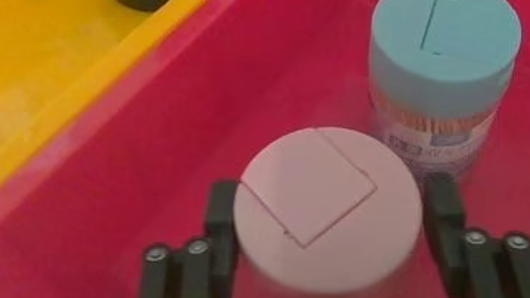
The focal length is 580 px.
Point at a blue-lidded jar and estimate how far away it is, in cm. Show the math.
Pixel: (446, 36)
Endpoints: (371, 76), (510, 76)
Apparent size = 510 − 371 = 139 px
Actual size ≈ 4.5 cm
Depth = focal length × actual size / apparent size = 580 × 4.5 / 139 = 18.8 cm
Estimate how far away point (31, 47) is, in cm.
30.7
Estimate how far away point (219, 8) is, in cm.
22.1
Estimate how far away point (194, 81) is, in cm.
22.2
